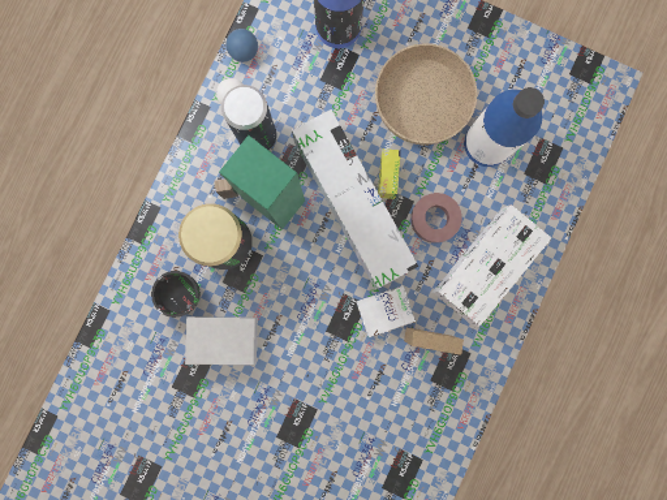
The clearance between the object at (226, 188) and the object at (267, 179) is 1.0 cm.
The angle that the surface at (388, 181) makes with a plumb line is 90°.
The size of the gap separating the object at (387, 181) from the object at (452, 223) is 2.8 cm.
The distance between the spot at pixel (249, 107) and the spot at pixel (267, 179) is 11.6 cm.
